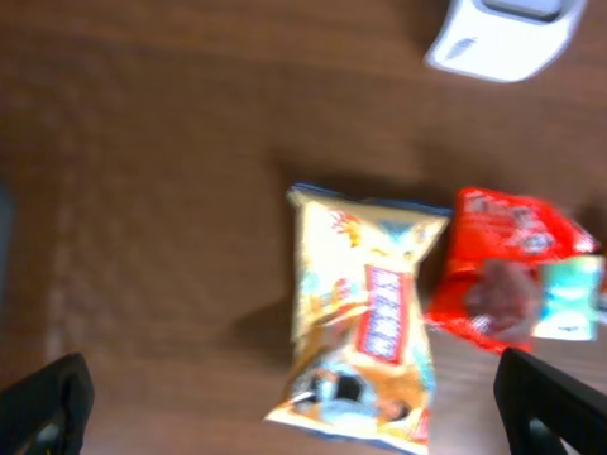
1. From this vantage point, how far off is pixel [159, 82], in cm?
36.3 centimetres
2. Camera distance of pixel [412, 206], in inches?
14.3 inches
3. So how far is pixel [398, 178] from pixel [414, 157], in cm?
2.4 centimetres
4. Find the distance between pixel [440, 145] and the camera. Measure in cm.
37.6 centimetres
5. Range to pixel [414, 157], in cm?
37.5 centimetres
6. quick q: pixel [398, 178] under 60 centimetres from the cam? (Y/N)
Y
